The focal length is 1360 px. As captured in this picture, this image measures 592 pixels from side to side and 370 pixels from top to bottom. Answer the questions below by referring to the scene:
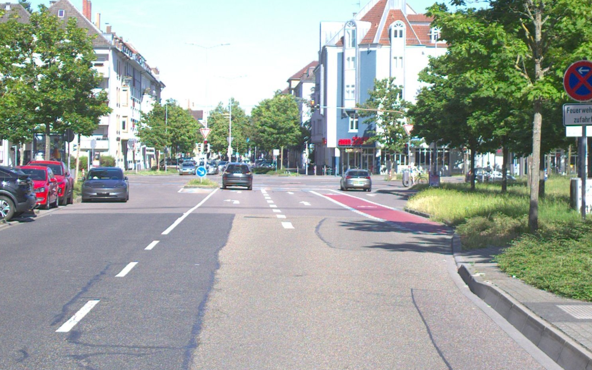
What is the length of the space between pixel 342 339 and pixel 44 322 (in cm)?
282

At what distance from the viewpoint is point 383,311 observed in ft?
46.3

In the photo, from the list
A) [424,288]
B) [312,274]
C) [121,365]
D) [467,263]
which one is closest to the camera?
[121,365]

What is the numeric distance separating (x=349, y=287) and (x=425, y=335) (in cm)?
446

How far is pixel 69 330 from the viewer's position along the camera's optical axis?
471 inches

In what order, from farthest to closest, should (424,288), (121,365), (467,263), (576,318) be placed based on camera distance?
(467,263) > (424,288) > (576,318) > (121,365)

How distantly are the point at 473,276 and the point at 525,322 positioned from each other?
19.3ft

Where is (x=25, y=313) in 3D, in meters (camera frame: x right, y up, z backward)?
(-2.64, -1.25, -13.27)

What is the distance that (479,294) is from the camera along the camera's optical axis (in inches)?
663

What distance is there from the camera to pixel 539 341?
12.4m

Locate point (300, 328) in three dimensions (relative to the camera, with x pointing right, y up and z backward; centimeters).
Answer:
(4, -132, -1262)

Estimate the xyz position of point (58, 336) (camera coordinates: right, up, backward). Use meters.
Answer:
(-2.03, -1.28, -11.61)

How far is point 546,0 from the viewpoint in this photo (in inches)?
1065

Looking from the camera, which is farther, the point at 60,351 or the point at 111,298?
the point at 111,298

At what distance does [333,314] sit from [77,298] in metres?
3.02

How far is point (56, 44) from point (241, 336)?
47.2 metres

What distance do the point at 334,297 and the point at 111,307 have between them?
107 inches

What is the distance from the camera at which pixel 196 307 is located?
14.2 m

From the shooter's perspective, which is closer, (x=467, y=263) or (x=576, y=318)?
(x=576, y=318)

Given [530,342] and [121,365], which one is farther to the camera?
[530,342]

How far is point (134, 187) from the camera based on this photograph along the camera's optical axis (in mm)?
55655

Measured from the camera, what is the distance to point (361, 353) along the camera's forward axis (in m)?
11.0

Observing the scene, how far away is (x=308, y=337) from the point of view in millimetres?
11870
